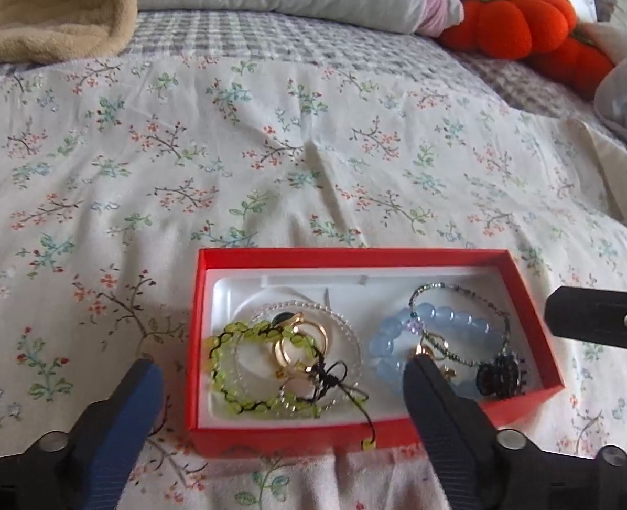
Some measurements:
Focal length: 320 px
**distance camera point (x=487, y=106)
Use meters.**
That's 0.455 meters.

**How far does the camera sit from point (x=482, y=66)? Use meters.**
Estimated at 0.662 meters.

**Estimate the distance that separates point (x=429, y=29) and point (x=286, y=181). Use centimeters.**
They're about 56.8 centimeters apart.

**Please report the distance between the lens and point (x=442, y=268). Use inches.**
Around 8.5 inches.

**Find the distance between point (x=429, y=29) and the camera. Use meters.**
Approximately 0.657 meters.

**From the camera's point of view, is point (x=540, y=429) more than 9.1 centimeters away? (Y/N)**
Y

